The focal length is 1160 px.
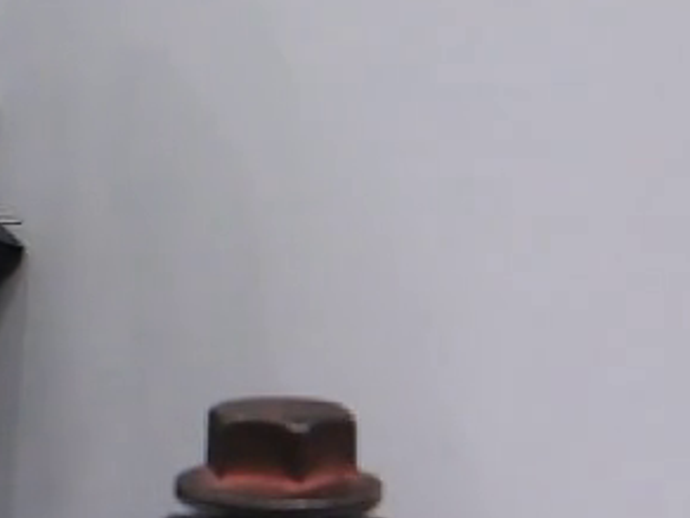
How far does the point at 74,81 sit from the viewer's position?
4.710ft

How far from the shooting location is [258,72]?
1175 millimetres

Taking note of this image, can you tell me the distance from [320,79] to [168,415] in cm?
37.7

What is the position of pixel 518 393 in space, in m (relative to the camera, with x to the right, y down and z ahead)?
(0.132, 0.103, 0.904)

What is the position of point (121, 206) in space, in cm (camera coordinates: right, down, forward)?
(-25.5, -6.0, 131.5)

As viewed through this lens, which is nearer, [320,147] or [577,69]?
[577,69]

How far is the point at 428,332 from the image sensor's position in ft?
3.188

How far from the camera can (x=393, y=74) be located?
1.038 metres

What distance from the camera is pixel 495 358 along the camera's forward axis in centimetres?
92.3

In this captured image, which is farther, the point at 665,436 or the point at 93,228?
the point at 93,228

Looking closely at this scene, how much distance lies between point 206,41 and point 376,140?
300 millimetres

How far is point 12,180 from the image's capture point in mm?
1510

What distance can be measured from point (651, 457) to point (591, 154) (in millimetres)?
224

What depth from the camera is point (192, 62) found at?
1.257 metres

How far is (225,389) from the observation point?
44.79 inches

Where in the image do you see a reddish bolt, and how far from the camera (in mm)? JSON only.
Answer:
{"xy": [277, 452], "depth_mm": 107}

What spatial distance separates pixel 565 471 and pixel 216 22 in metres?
0.624

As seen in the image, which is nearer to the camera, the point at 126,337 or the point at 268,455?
the point at 268,455
